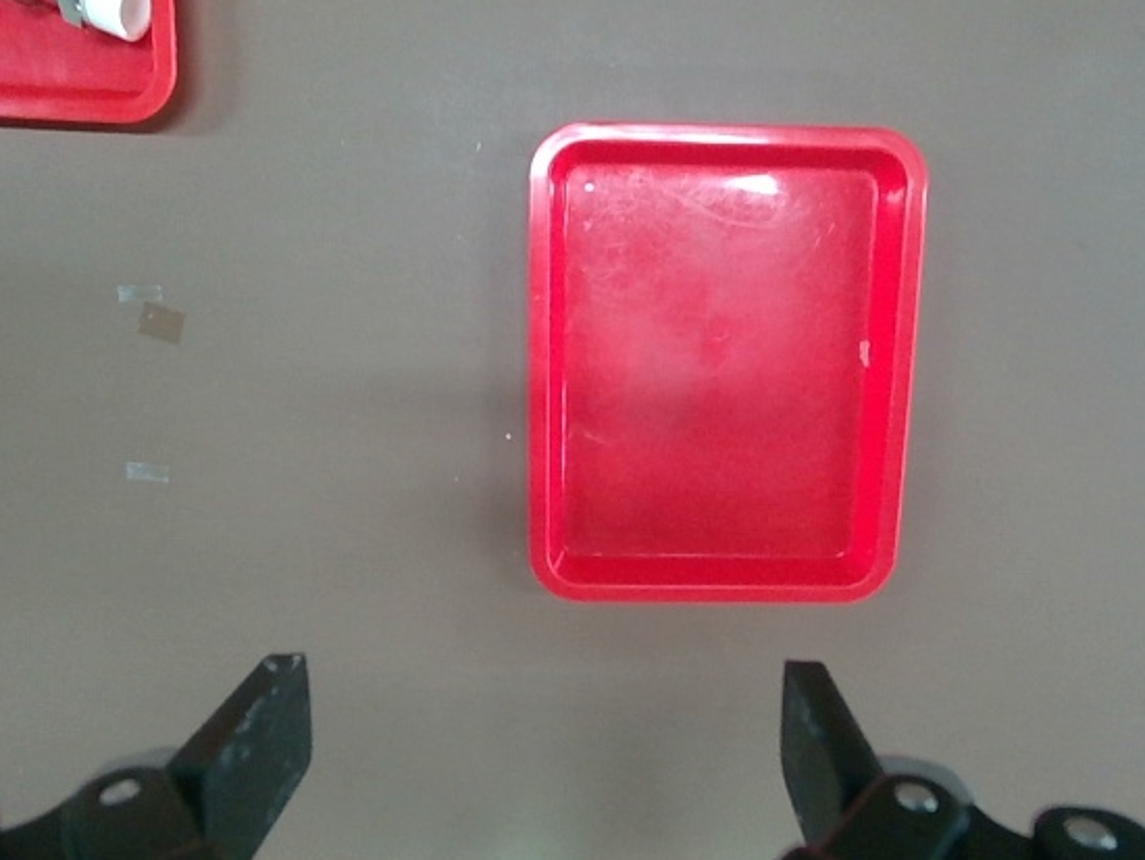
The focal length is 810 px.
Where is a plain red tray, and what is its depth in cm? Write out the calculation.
Location: (723, 275)
Opposite edges: (722, 599), (728, 128)
Size in pixels = sqrt((728 - 722)**2 + (599 - 128)**2) = 471 px
True size ~ 32.8 cm
Depth = focal length * true size / size in pixels = 810 * 32.8 / 471 = 56.4 cm
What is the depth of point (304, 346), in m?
0.574
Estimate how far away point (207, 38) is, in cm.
53.6
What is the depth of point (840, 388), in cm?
58.3
